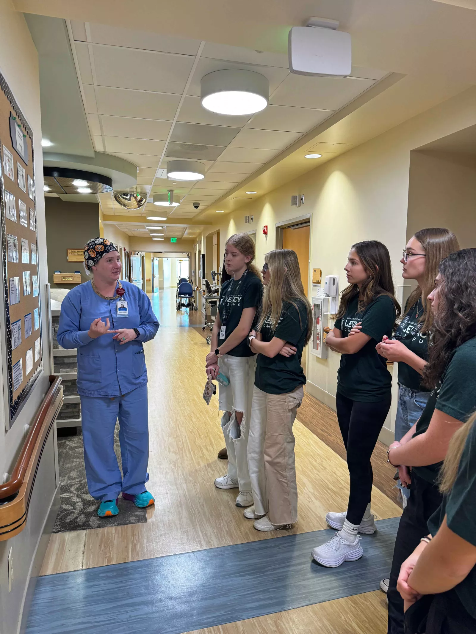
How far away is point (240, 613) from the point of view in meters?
1.79

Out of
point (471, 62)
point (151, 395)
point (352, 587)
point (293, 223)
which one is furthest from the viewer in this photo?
point (293, 223)

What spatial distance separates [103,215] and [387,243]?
881 centimetres

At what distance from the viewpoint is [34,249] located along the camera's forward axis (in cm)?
208

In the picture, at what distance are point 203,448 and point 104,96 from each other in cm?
300

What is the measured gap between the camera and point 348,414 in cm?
216

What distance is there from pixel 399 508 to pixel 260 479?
0.94m

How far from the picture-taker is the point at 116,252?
2434 mm

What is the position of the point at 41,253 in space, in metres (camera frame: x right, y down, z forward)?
(-1.11, -0.36, 2.34)

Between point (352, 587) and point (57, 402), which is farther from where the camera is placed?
point (57, 402)

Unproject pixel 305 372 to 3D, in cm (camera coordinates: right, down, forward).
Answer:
(89, 73, 543)

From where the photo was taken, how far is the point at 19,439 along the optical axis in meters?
1.69

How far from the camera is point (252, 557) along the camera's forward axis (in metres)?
2.14

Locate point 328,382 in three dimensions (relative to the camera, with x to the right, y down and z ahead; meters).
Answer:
(1.04, 0.75, 4.71)

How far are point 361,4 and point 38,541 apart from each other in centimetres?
290

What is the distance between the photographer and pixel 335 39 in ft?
6.67

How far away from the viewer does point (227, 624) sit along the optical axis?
1.73m

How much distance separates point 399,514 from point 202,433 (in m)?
1.80

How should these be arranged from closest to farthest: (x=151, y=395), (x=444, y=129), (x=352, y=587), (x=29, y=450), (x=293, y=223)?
1. (x=29, y=450)
2. (x=352, y=587)
3. (x=444, y=129)
4. (x=151, y=395)
5. (x=293, y=223)

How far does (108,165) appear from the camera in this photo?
5.18 metres

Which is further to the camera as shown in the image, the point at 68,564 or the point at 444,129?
the point at 444,129

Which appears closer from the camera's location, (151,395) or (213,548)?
(213,548)

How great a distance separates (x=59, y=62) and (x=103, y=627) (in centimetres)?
316
